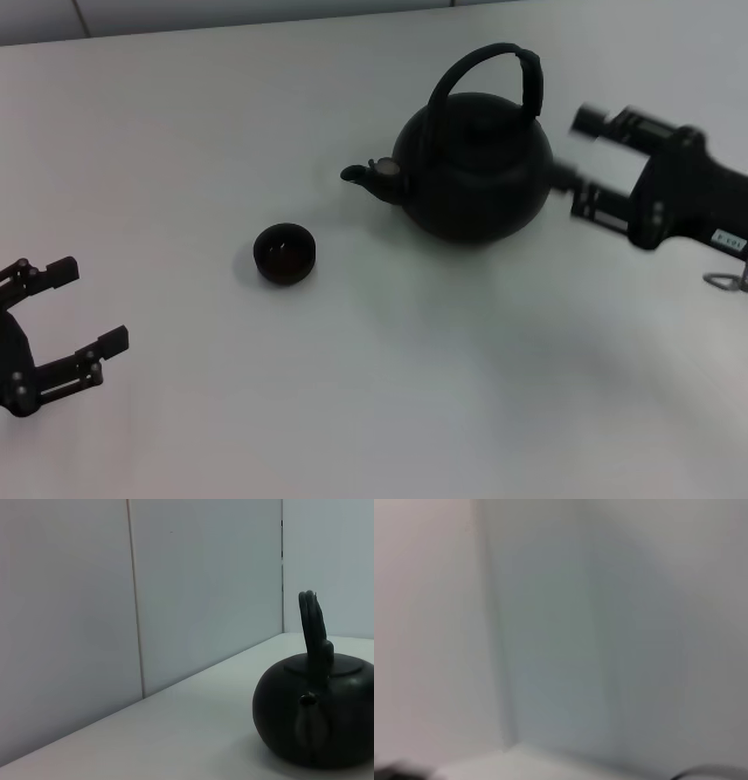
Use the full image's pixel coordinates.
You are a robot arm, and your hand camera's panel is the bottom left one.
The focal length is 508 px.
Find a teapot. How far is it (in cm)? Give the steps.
Position in the image: (324, 717)
Opposite edges: (263, 740), (357, 658)
Apparent size = sqrt((357 - 263)**2 + (740 - 658)**2) = 125 px
Real size ~ 11.6 cm
Depth = focal length * real size / apparent size = 508 * 11.6 / 125 = 47.1 cm
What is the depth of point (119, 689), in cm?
63.1
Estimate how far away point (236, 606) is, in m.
0.843
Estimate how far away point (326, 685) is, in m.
0.441
